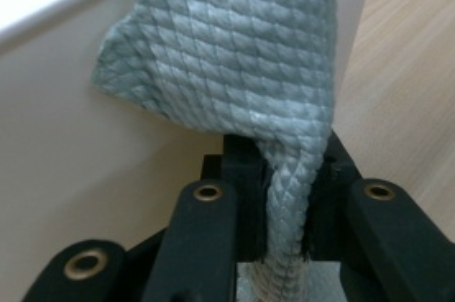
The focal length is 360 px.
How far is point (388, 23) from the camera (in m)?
0.248
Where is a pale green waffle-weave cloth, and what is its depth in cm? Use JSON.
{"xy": [238, 36], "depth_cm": 7.2}
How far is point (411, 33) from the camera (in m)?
0.240
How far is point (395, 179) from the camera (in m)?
0.184
